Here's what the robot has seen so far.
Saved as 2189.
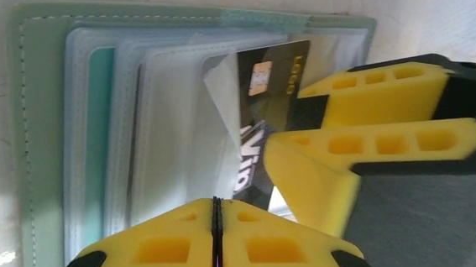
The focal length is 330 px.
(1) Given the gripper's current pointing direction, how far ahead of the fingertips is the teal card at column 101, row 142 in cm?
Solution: 0.9 centimeters
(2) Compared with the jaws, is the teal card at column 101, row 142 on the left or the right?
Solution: Left
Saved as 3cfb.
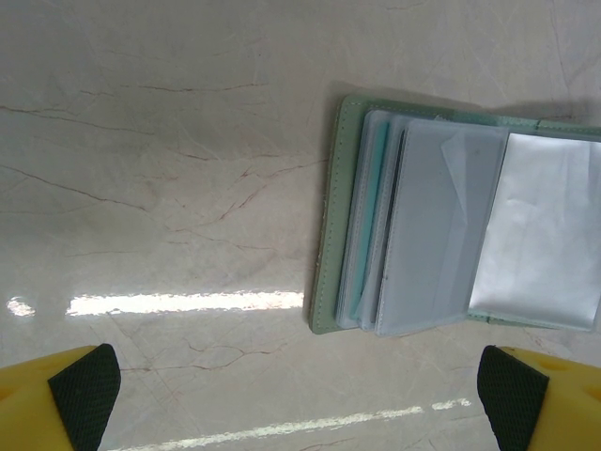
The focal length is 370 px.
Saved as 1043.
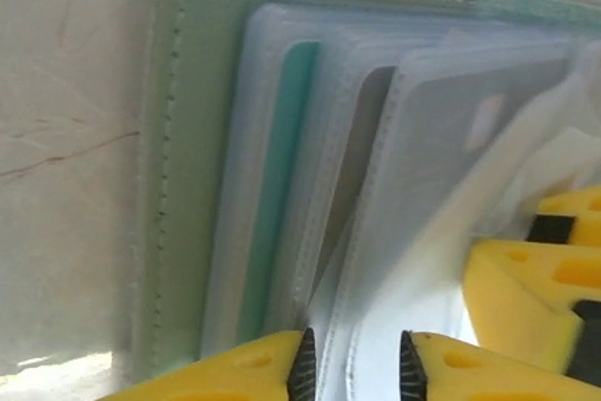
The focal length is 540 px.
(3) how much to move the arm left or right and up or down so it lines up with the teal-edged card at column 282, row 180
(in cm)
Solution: Left: 1.1 centimeters, then up: 3.3 centimeters
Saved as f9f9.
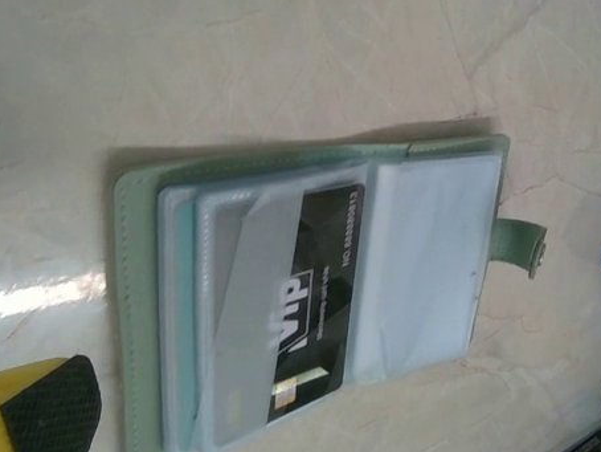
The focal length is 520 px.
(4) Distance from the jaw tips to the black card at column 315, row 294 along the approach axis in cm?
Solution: 7.4 centimeters
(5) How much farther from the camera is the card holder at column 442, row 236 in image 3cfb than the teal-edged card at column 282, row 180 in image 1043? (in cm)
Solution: 8.2 centimeters
